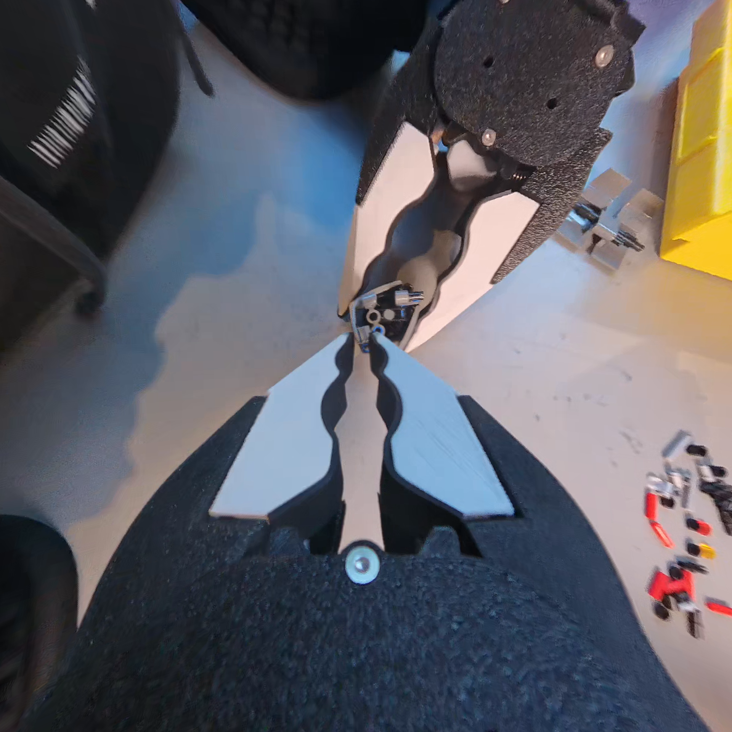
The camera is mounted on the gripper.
Does the yellow bin at pixel (705, 158) sit beyond the 0.4 m mark from the camera?
Answer: no
Kindly provide the distance between the assembly at pixel (390, 313) and the point at (34, 278). Use a full sentence.
Answer: The assembly at pixel (390, 313) and the point at (34, 278) are 0.199 m apart.
In the actual world, the point at (711, 371) is how far from the pale table at pixel (554, 396)? Use a full sentence.
Answer: Measured point to point, the point at (711, 371) and the pale table at pixel (554, 396) are 0.125 m apart.
Is the assembly at pixel (390, 313) located more distant from the camera compared to the pale table at pixel (554, 396)?
Answer: no
